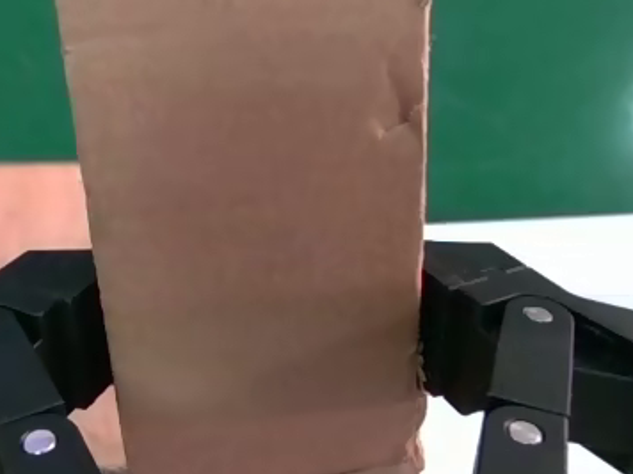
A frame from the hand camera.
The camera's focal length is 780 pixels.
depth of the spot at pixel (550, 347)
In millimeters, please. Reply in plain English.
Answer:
Depth: 118 mm.
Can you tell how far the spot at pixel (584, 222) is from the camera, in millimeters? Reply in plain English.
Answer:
I'd say 709 mm.
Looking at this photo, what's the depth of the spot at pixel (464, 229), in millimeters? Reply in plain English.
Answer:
That's 703 mm.
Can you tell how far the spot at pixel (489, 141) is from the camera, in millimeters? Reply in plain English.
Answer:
Roughly 731 mm.
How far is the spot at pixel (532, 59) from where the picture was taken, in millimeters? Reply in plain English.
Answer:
741 mm or so.
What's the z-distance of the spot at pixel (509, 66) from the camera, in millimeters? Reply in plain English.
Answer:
About 740 mm.
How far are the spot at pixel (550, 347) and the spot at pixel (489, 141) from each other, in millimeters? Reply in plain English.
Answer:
Best guess: 634 mm.
